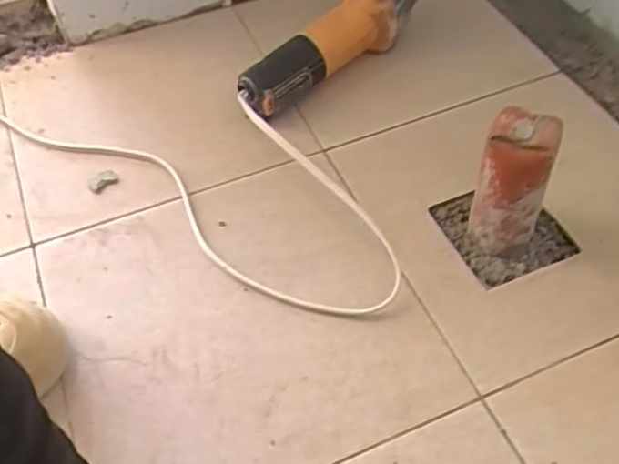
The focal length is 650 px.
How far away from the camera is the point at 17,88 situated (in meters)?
0.74

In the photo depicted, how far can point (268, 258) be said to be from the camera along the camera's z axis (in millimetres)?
581

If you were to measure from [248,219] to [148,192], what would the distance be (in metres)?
0.11

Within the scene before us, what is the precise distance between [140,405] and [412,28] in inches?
20.08

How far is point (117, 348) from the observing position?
0.53 meters

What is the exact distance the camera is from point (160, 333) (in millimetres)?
542

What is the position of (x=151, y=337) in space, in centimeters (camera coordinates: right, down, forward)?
(-13.2, 8.8, 54.1)

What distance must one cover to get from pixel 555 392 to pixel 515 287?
97 millimetres

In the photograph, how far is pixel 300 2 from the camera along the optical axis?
82.0 cm

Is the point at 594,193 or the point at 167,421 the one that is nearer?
the point at 167,421

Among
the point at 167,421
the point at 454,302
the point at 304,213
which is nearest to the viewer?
the point at 167,421

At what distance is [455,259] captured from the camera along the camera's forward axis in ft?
1.91

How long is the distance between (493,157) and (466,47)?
29.9 cm

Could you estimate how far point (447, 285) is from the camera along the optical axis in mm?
564

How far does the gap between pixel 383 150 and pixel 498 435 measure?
0.992ft

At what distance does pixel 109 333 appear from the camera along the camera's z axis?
0.55m

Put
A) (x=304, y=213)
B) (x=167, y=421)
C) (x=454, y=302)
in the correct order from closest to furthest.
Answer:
1. (x=167, y=421)
2. (x=454, y=302)
3. (x=304, y=213)

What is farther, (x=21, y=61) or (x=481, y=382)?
(x=21, y=61)

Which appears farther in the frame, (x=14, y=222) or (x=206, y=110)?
(x=206, y=110)

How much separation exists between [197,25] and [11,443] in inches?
24.66

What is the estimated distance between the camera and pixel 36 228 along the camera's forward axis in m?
0.61

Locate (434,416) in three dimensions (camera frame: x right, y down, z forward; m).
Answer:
(0.096, 0.141, 0.493)

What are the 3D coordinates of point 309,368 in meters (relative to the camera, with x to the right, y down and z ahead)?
(0.000, 0.109, 0.518)
